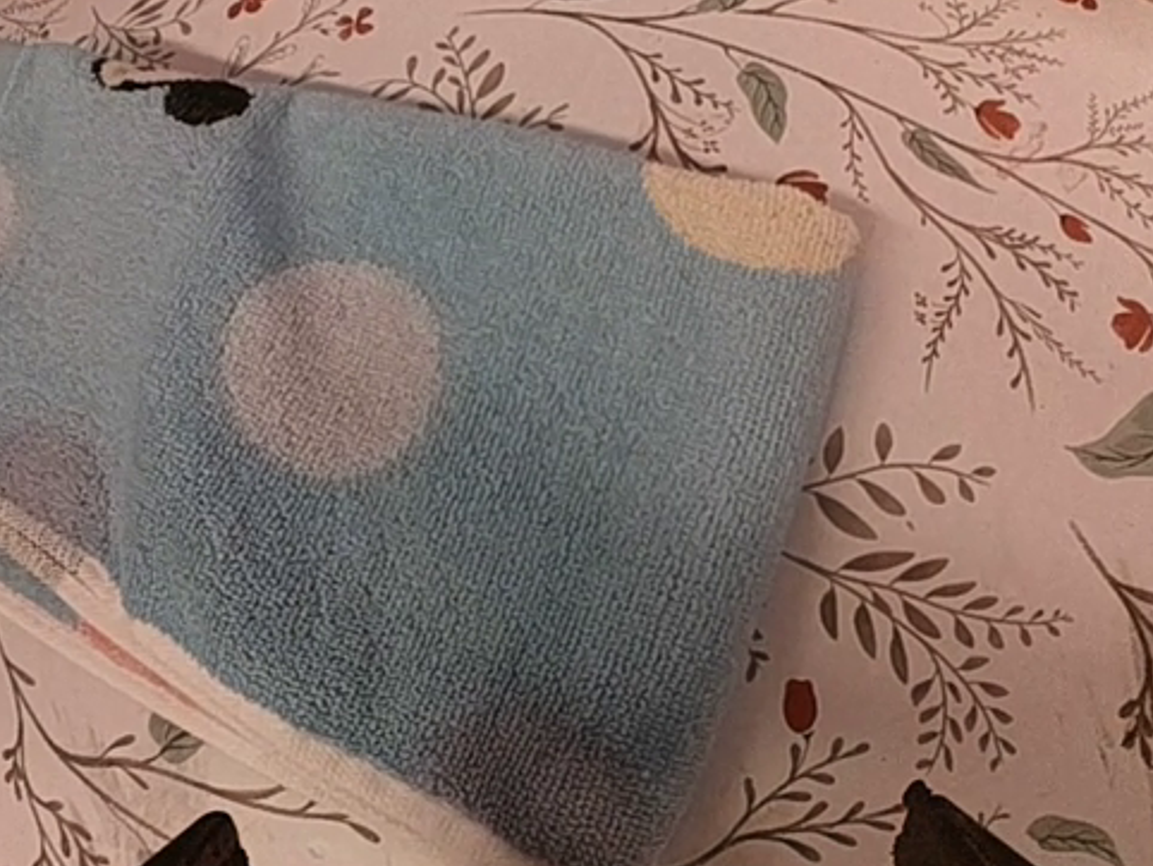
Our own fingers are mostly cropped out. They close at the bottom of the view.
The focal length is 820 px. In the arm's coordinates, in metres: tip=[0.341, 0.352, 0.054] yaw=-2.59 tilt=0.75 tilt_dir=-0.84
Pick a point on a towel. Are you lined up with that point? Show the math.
Towel: pixel (376, 429)
Spot straight below the gripper: (602, 824)
Error right in the image ≈ -0.039 m
Error up in the image ≈ 0.068 m
Image right, in the arm's axes = (cos(yaw), sin(yaw)) = (cos(-2.59), sin(-2.59)) = (-0.852, -0.524)
Image up, in the arm's axes = (-sin(yaw), cos(yaw)) = (0.524, -0.852)
Move = error right · image right + error up · image up = -0.039 · (-0.852, -0.524) + 0.068 · (0.524, -0.852) = (0.069, -0.038) m
New position = tip + move = (0.341, 0.352) + (0.069, -0.038) = (0.410, 0.314) m
Distance to move = √(0.069² + (-0.038)²) = 0.079 m
Lined up (within 0.02 m)? 0.079 ≥ 0.02, so no
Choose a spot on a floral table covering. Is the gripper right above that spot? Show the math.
Floral table covering: pixel (1051, 596)
Spot straight below the gripper: (602, 824)
Error right in the image ≈ 0.083 m
Error up in the image ≈ 0.031 m
Image right, in the arm's axes = (cos(yaw), sin(yaw)) = (cos(-2.59), sin(-2.59)) = (-0.852, -0.524)
Image up, in the arm's axes = (-sin(yaw), cos(yaw)) = (0.524, -0.852)
Move = error right · image right + error up · image up = 0.083 · (-0.852, -0.524) + 0.031 · (0.524, -0.852) = (-0.054, -0.070) m
New position = tip + move = (0.341, 0.352) + (-0.054, -0.070) = (0.287, 0.282) m
Distance to move = √((-0.054)² + (-0.070)²) = 0.088 m
Lined up (within 0.02 m)? 0.088 ≥ 0.02, so no
